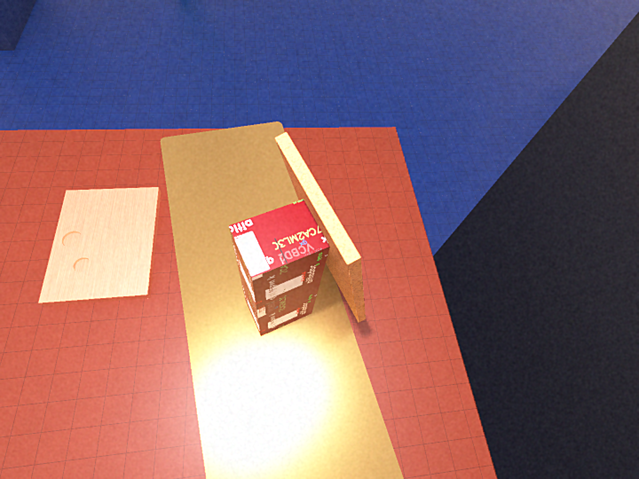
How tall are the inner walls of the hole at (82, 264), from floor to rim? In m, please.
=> 0.004 meters
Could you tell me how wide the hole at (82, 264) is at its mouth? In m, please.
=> 0.020 meters
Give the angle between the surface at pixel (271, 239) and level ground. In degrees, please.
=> 0°
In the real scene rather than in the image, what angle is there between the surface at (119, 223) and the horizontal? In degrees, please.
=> 0°
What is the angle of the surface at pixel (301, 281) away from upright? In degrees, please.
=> 0°
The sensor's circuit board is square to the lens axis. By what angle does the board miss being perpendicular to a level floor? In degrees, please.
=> 61°
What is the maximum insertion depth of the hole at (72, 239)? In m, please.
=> 0.004 meters
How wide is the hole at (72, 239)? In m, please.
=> 0.024 meters
